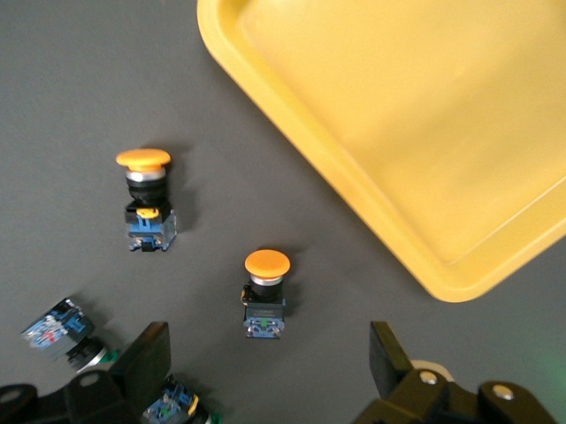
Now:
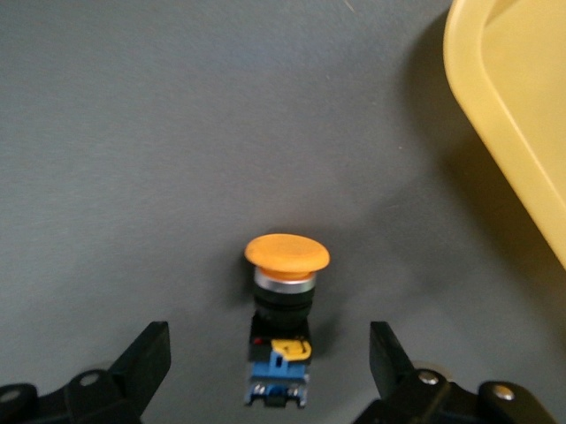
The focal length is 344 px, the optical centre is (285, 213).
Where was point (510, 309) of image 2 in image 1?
[303, 189]
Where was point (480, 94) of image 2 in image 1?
[221, 51]
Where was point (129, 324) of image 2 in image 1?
[62, 214]
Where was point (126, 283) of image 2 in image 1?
[55, 187]
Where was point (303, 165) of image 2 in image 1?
[150, 103]
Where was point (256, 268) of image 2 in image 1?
[123, 167]
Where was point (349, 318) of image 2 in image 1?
[200, 201]
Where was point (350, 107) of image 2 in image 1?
[171, 63]
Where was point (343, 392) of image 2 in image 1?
[206, 251]
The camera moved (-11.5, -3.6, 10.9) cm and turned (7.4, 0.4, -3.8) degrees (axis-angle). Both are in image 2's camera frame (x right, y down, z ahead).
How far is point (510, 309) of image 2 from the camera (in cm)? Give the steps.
Same point in image 1: (303, 189)
Lens distortion: small
Without the rotation = (303, 189) rotated by (-7.4, -0.4, 3.8) degrees = (301, 235)
Disparity in x = 301 - 510 = -209 px
Pixels from centre = 301 - 285 = 16 px
Depth = (focal length * move right - pixels from centre * move ahead) / disparity = (344 * (-11.5) - 16 * 10.9) / (-209) = (-3956 - 174.4) / (-209) = -4130.4 / (-209) = 19.8 cm
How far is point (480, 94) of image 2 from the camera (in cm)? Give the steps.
Same point in image 1: (221, 51)
Lens distortion: small
Without the rotation = (221, 51) rotated by (-7.4, -0.4, 3.8) degrees = (231, 99)
Disparity in x = 231 - 480 = -249 px
Pixels from centre = 231 - 285 = -54 px
Depth = (focal length * move right - pixels from centre * move ahead) / disparity = (344 * (-11.5) - (-54) * 10.9) / (-249) = (-3956 - (-588.6)) / (-249) = -3367.4 / (-249) = 13.5 cm
